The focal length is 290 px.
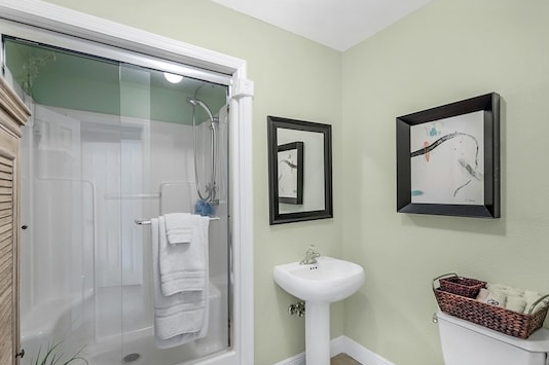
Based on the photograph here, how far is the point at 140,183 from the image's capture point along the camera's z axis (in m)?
1.63

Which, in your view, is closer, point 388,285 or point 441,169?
point 441,169

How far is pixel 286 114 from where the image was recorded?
2.00 meters

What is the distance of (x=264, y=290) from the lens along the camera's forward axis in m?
1.88

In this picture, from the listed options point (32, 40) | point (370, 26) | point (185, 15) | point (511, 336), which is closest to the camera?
point (511, 336)

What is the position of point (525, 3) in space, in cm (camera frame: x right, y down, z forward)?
(115, -82, 133)

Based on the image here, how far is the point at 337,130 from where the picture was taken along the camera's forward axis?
89.2 inches

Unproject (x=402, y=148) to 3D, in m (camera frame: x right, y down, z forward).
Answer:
(0.81, -0.21, 1.81)

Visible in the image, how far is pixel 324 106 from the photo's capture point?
2.20 metres

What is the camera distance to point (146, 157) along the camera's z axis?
1655mm

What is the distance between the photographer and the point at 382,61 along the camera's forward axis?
6.52 ft

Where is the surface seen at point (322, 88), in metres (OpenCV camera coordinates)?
(0.36, -0.70, 2.19)

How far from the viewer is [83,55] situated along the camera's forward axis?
4.93 feet

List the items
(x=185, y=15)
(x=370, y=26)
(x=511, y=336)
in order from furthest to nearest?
(x=370, y=26), (x=185, y=15), (x=511, y=336)

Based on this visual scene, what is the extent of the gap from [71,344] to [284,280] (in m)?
1.20

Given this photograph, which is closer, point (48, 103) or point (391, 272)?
point (48, 103)

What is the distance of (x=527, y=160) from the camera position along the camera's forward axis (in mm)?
1308

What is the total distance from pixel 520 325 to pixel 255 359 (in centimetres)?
143

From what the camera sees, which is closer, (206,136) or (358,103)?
(206,136)

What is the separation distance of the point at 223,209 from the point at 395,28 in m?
1.63

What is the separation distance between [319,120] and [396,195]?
0.78 m

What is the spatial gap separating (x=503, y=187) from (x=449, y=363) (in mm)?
887

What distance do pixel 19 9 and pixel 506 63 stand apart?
221 cm
